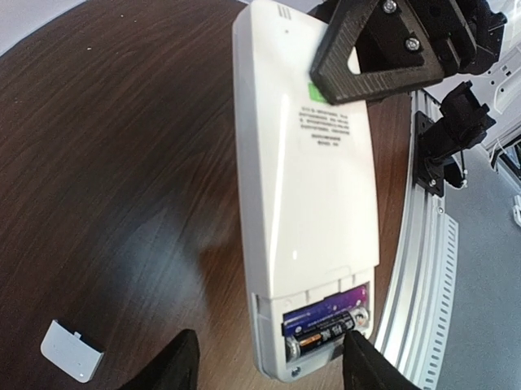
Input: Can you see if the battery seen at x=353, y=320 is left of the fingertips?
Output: nope
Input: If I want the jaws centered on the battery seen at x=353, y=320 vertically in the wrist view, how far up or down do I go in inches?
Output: 0.2 inches up
